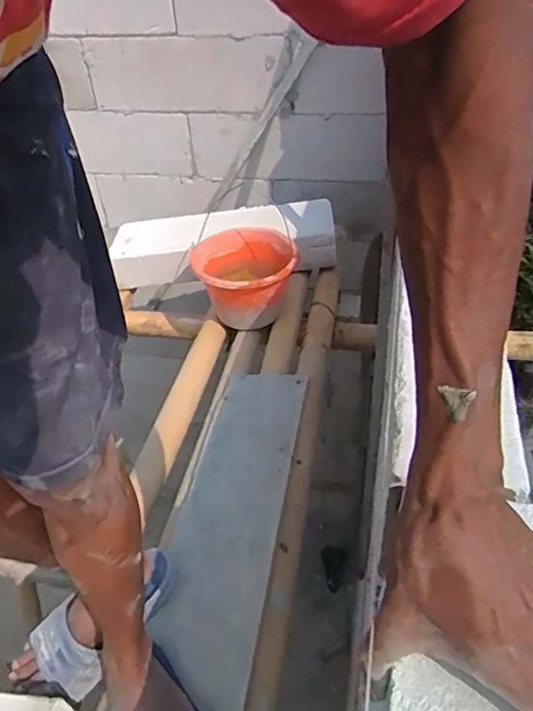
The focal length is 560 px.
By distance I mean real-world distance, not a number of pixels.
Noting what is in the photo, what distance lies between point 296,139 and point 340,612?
6.484 feet

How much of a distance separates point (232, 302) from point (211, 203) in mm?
702

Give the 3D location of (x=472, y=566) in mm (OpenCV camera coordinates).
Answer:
(110, 112, 296)

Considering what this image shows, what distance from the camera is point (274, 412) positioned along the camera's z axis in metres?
1.076

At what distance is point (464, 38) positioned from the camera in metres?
0.259

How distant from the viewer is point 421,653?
31.5 cm

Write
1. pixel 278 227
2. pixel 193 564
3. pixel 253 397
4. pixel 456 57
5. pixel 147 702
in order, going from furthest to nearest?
pixel 278 227, pixel 253 397, pixel 193 564, pixel 147 702, pixel 456 57

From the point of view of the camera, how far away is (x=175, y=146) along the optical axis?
1691 mm

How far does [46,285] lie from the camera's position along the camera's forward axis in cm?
39.1

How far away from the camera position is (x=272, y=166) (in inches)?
65.66

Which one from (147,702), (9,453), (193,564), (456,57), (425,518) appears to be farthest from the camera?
(193,564)

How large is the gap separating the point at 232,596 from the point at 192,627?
0.236ft

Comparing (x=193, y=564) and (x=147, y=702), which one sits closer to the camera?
(x=147, y=702)

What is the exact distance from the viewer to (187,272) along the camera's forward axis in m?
1.517

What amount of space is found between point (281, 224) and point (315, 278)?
0.597ft

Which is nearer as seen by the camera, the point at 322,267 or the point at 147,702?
the point at 147,702

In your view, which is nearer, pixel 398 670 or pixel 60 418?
pixel 398 670

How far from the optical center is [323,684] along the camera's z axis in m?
2.259

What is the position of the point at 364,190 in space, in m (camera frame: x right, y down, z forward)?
(0.287, -0.481, 1.625)

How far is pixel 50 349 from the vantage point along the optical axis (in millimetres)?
400

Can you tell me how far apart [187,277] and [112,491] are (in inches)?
43.10

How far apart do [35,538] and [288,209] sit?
110.0 centimetres

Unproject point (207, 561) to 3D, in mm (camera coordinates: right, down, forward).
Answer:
(-93, 324, 875)
